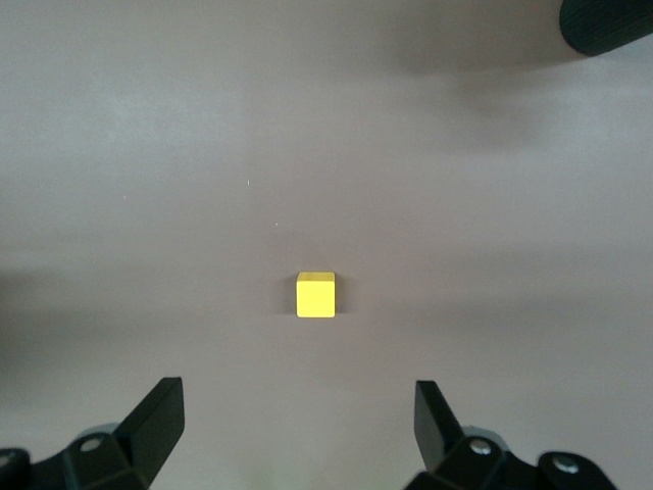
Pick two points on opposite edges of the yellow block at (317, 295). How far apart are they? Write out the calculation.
Physical size: about 5.2 cm
Opposite edges: (296, 295), (336, 295)
Size in the image = 336 - 296 = 40 px
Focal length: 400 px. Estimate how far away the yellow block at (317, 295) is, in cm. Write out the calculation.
Depth = focal length * physical size / size in the image = 400 * 5.2 / 40 = 52.0 cm
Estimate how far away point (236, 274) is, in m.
0.563
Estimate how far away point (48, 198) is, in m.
0.548
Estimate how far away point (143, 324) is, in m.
0.581
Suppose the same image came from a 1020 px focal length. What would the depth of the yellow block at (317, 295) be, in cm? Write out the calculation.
Depth = focal length * physical size / size in the image = 1020 * 5.2 / 40 = 132.6 cm
